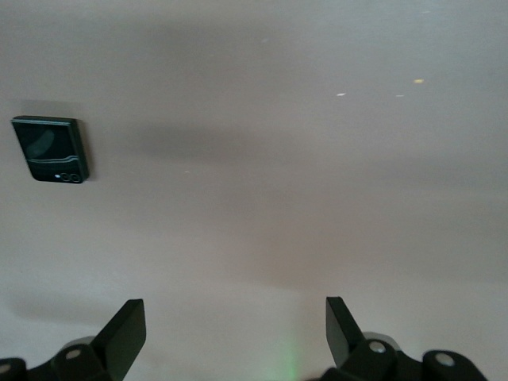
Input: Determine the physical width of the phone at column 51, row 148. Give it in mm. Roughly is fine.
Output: 76mm
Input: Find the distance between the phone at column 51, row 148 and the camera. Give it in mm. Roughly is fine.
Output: 373mm
